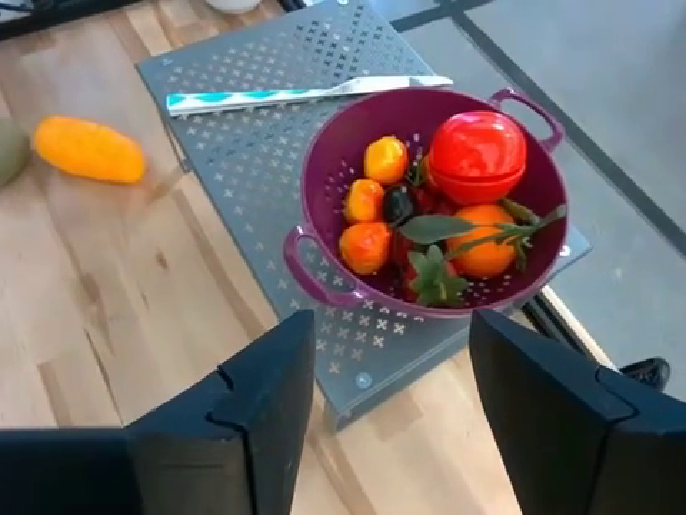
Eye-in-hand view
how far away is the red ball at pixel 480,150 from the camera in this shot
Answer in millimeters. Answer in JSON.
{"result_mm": 249}

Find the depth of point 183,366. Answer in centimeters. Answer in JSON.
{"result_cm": 41.0}

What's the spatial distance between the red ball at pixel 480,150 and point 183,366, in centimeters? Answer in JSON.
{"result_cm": 30.7}

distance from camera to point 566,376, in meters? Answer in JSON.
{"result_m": 0.070}

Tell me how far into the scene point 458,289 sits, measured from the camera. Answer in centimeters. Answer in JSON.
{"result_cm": 25.2}

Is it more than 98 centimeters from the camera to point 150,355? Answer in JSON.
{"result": false}

